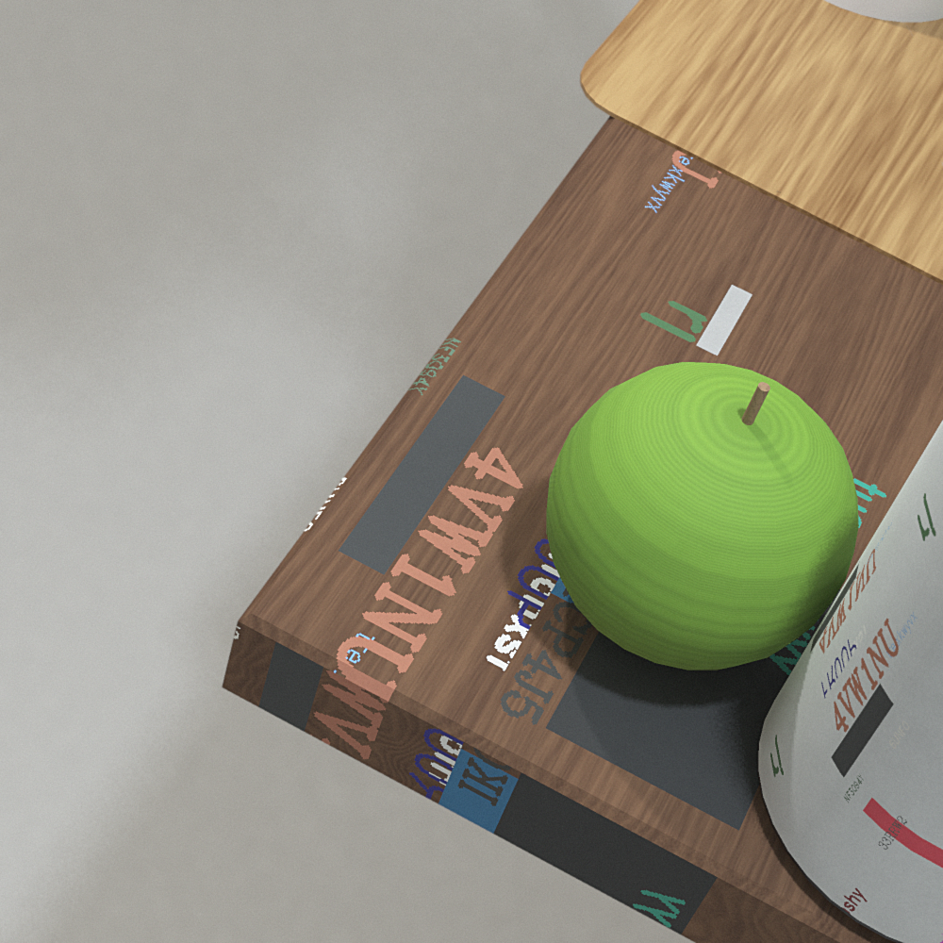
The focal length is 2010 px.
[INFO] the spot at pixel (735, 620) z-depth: 40 cm
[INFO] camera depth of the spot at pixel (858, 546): 47 cm
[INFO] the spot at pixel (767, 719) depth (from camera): 42 cm
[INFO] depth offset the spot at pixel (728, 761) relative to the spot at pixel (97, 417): -94 cm
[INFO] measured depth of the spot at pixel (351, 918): 116 cm
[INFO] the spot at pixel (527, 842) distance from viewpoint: 43 cm
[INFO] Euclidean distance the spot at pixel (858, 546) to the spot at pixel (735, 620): 8 cm
